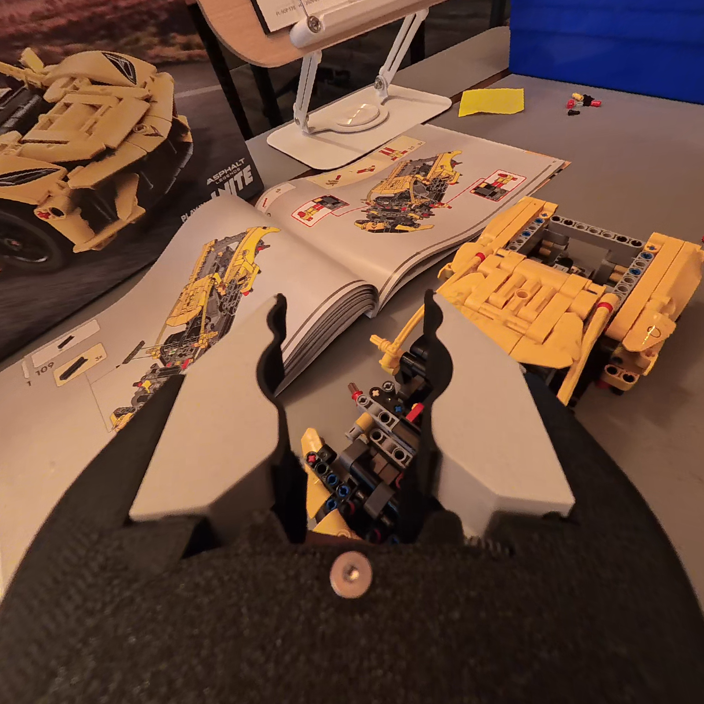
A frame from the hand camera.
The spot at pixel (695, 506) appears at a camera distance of 6.5 in.
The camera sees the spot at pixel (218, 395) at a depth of 3.4 in.
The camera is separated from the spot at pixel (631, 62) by 14.5 in.
